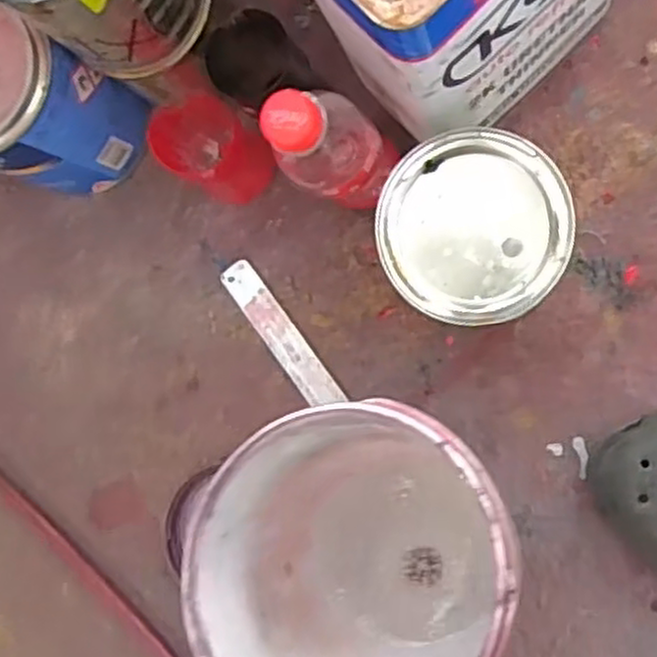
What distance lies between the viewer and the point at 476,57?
1.265 ft

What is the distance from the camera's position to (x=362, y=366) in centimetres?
56.9

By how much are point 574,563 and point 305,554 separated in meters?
0.29

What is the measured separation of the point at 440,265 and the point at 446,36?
127 mm

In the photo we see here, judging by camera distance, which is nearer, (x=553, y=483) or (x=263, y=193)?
(x=553, y=483)

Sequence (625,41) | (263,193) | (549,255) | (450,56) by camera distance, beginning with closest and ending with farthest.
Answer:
(450,56) → (549,255) → (625,41) → (263,193)

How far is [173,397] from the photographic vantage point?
1.956 feet

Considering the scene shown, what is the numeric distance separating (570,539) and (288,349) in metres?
0.24

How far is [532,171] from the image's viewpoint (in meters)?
0.41

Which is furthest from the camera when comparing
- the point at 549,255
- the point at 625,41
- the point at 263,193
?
the point at 263,193

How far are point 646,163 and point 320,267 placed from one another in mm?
245

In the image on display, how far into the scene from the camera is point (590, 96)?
525mm

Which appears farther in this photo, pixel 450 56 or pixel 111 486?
pixel 111 486

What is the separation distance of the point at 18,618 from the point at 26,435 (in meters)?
0.14

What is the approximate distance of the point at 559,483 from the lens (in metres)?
0.53

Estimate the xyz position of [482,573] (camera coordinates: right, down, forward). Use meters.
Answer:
(0.066, 0.104, 0.325)

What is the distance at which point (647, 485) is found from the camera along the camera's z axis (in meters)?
0.47

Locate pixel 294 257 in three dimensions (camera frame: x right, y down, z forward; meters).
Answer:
(-0.024, -0.053, 0.578)

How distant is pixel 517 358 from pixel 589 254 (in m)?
0.09

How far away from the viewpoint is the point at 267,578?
0.29 metres

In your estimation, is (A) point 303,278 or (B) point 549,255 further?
(A) point 303,278

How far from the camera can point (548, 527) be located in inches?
20.79

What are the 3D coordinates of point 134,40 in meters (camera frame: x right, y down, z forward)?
(-0.108, -0.163, 0.443)
